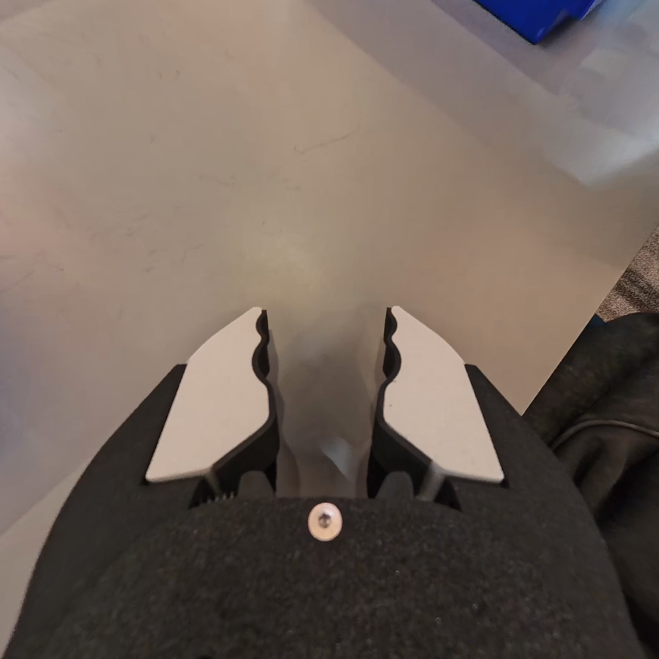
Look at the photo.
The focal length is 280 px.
Q1. distance from camera to the surface at (30,89)? Answer in m. Tell me briefly.
A1. It's about 0.177 meters away.

Q2. distance from camera to the surface at (2,420)? Answer in m. Tell me briefly.
A2. About 0.133 meters.

Q3. From where the camera sits, does the surface at (44,128) lie nearer than the surface at (234,357)? True or false?
A3. False.

